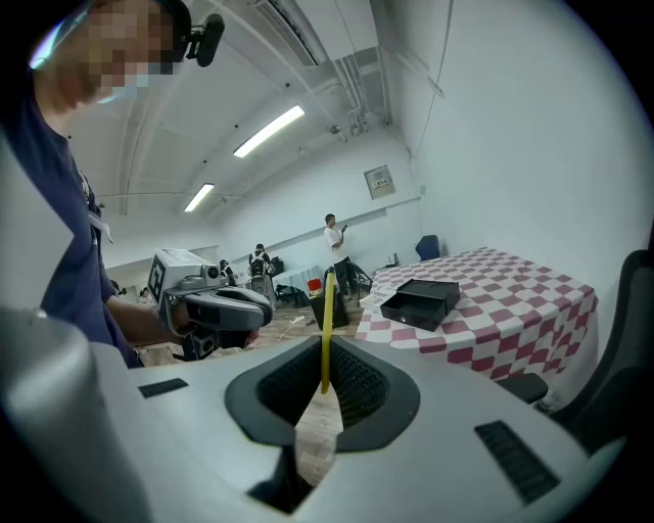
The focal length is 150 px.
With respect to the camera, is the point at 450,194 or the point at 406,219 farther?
the point at 406,219

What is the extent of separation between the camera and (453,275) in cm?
76.7

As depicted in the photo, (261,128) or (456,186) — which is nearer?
(456,186)

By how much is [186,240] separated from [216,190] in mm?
1799

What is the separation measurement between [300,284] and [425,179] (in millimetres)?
2821

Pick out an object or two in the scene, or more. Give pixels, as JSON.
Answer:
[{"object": "thin yellow strip", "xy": [327, 329]}]

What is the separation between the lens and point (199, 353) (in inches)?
5.58

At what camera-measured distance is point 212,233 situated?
14.438 feet

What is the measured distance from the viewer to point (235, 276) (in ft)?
14.19

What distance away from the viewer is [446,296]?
0.48 metres

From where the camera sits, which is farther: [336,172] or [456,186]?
[336,172]

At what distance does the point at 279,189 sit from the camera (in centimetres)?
349.4

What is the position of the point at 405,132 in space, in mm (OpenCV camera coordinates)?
(1382, -2250, 2084)

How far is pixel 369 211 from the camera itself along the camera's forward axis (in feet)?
9.62

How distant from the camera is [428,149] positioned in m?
1.50

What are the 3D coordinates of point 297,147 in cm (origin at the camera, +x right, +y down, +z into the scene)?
(-61.1, -237.1, 281.3)

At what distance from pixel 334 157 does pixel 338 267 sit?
2.28 meters

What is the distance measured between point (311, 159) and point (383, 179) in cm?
163.3
